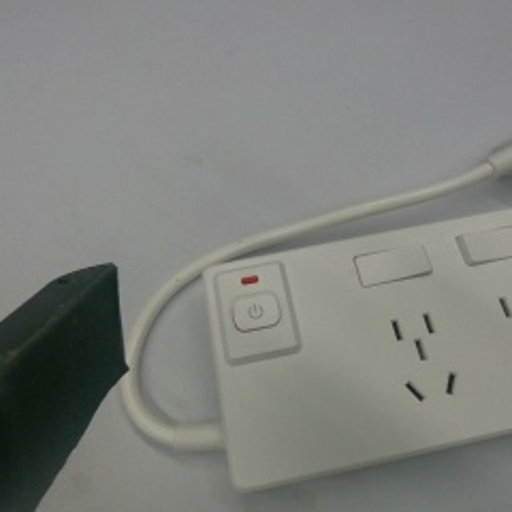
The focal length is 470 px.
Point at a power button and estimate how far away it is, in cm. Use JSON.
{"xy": [254, 308], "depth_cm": 18.1}
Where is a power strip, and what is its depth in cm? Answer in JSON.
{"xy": [368, 325], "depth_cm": 17.9}
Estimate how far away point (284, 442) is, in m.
0.162
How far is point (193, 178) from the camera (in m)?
0.241
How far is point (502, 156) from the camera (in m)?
0.212
